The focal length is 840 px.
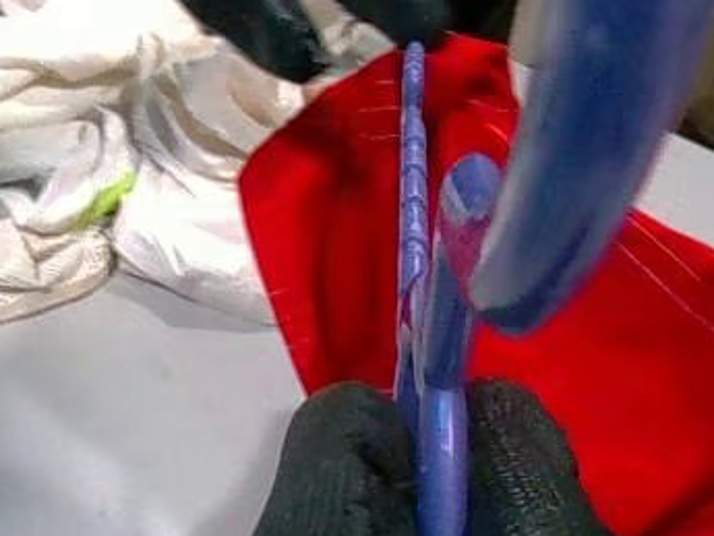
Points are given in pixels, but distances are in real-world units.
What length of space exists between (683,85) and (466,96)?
179 mm

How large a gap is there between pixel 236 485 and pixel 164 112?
209 millimetres

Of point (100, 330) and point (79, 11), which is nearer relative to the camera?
point (100, 330)

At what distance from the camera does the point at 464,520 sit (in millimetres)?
69

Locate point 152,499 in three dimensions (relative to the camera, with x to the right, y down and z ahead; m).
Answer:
(-0.069, 0.078, 0.276)

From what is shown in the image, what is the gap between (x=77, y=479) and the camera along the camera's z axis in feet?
0.923

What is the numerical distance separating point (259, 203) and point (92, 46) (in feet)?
0.838

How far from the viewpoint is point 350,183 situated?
9.38 inches

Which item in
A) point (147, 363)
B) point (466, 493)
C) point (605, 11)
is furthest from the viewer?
point (147, 363)

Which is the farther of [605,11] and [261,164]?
[261,164]

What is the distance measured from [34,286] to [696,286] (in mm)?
277

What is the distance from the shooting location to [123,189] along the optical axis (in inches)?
16.10

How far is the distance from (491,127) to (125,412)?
0.587 ft

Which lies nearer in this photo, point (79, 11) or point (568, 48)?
point (568, 48)

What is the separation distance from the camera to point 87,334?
0.356 m

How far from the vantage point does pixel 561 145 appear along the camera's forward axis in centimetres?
5.3

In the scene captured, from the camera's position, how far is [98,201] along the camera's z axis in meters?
0.404

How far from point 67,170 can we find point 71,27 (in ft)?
0.328

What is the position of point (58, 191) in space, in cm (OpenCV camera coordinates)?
(-14.0, -3.5, 39.9)

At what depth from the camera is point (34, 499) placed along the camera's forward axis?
27.0cm

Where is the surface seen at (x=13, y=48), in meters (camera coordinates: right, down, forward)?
(-0.179, -0.113, 0.449)

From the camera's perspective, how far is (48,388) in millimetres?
323

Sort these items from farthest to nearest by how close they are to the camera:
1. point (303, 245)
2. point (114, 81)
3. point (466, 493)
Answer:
1. point (114, 81)
2. point (303, 245)
3. point (466, 493)
